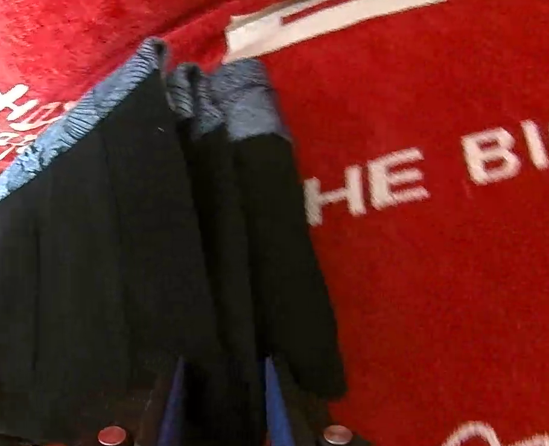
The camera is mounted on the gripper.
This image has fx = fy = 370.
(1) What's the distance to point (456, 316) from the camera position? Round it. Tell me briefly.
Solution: Point (456, 316) lies at roughly 15 centimetres from the camera.
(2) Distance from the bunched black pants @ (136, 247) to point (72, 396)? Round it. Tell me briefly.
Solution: Straight-line distance, point (72, 396) to the bunched black pants @ (136, 247): 9 centimetres.
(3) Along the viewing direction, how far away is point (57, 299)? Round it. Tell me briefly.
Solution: The image puts point (57, 299) at a depth of 17 centimetres.
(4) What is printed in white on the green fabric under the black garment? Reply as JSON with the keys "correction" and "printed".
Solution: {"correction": "the fabric is red, not green", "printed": "letters"}
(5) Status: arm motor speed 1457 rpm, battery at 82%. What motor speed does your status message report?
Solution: 1457 rpm
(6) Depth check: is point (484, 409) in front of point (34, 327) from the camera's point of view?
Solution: yes
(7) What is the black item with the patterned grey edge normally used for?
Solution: Wearing as clothing.
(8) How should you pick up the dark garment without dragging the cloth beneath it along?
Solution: Pinch a raised fold and lift gently.
